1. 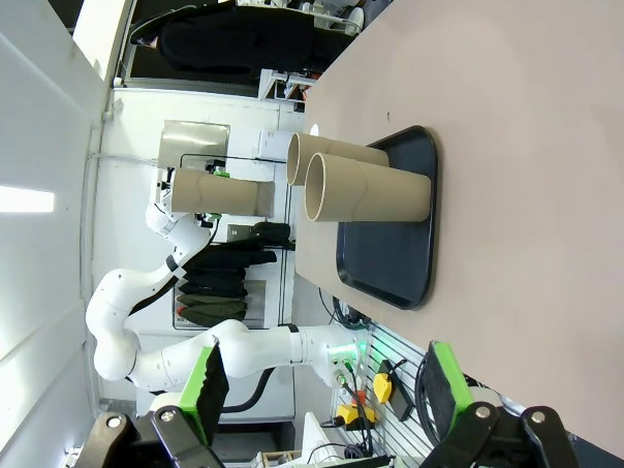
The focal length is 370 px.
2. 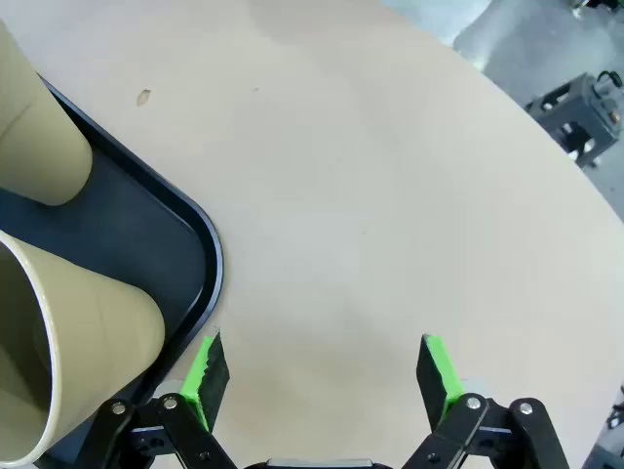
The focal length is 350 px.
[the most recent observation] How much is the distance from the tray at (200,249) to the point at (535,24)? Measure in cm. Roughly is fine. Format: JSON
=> {"value_cm": 235}
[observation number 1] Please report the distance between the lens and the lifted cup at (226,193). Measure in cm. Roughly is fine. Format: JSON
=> {"value_cm": 74}
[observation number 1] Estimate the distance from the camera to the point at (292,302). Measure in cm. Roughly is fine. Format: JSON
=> {"value_cm": 434}
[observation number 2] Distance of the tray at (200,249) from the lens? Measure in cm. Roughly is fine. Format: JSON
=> {"value_cm": 24}
